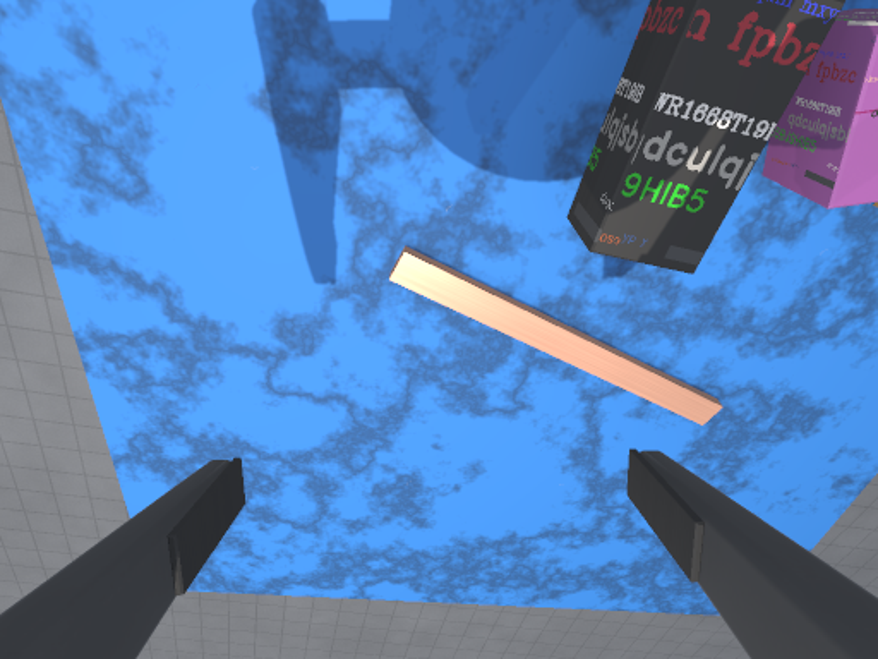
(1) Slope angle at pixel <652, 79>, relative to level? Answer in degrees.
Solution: 90
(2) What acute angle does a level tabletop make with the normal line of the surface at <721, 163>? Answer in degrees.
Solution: 90
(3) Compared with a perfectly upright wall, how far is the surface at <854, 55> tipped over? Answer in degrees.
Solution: 0
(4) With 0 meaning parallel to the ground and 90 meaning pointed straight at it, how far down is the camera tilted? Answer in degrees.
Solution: 57
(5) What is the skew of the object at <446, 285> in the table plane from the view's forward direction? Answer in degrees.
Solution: 59
